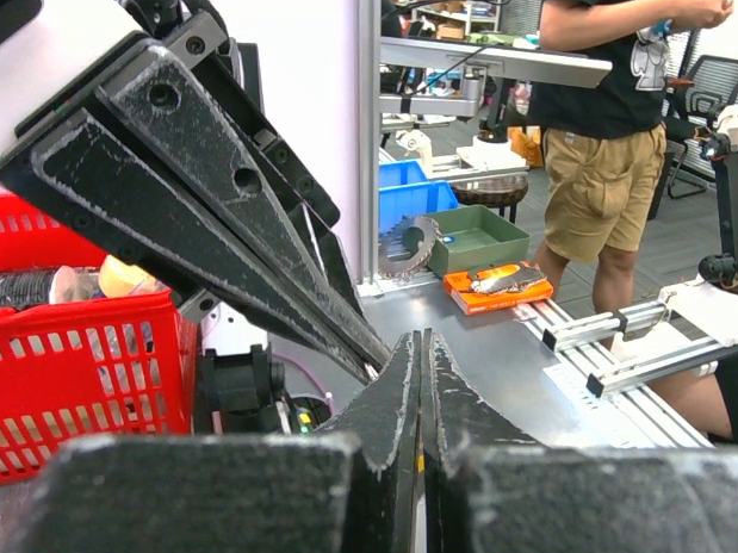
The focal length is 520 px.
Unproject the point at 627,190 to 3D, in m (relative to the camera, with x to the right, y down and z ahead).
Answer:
(0.663, -0.222, 1.249)

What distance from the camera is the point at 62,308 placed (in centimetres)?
49.0

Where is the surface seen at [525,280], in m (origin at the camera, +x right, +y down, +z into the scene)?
(0.287, 0.008, 0.918)

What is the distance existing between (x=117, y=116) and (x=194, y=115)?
20 millimetres

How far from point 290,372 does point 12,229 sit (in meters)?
0.413

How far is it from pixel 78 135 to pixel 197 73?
0.164 feet

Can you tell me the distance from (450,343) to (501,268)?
8.71 inches

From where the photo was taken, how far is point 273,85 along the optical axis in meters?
0.762

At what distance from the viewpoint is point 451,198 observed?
3.642ft

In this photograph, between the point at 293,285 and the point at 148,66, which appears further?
the point at 293,285

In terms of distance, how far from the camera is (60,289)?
689mm

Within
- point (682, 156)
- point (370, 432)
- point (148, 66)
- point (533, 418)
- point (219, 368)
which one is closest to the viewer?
point (370, 432)

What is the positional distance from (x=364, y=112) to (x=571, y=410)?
544 mm

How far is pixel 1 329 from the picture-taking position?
48.6cm

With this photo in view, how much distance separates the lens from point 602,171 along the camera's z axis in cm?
122.1

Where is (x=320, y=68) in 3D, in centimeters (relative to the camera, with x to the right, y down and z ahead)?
(-7.0, -30.7, 77.1)

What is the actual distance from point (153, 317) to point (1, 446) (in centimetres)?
22.7

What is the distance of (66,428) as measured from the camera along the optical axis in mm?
581

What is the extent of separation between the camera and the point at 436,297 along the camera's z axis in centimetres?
92.8

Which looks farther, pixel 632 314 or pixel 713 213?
pixel 713 213

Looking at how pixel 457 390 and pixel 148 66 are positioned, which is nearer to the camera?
pixel 457 390

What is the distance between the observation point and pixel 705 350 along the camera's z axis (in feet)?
2.488

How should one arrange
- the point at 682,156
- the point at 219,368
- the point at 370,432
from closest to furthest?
the point at 370,432 < the point at 219,368 < the point at 682,156
